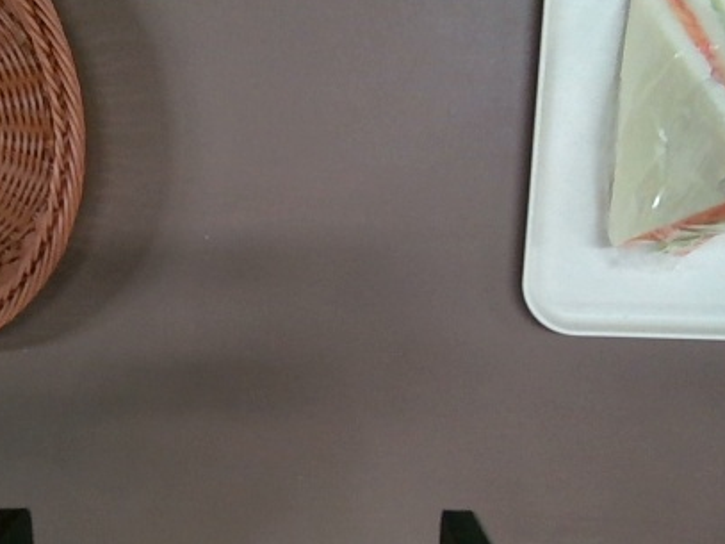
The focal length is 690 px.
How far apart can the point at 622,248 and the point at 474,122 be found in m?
0.116

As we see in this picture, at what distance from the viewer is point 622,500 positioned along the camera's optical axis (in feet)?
1.533

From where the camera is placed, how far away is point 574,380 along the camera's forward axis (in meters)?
0.451

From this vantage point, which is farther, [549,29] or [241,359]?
[241,359]

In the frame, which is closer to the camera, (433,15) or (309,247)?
(433,15)

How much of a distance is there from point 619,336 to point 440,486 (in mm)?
152

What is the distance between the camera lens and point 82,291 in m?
0.453

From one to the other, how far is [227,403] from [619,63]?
1.050ft

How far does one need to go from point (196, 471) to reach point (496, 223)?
267 millimetres

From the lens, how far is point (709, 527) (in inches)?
18.42

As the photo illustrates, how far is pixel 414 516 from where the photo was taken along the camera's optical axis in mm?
478

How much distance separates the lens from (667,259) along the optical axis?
1.406 feet

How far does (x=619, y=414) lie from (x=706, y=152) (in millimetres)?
183

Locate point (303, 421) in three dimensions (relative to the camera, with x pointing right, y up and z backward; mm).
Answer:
(-41, -102, -467)

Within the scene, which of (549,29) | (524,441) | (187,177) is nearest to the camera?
(549,29)

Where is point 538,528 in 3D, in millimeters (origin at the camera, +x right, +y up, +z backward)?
(119, -175, -475)

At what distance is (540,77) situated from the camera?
0.405m

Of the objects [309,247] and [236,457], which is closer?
[309,247]

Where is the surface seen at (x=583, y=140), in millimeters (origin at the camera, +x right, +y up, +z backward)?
(126, 75, -416)

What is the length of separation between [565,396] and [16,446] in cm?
38.9

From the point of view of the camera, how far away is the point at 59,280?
1.483 ft

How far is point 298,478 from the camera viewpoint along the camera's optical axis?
18.76 inches

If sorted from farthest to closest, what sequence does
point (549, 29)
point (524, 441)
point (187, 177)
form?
point (524, 441) > point (187, 177) > point (549, 29)
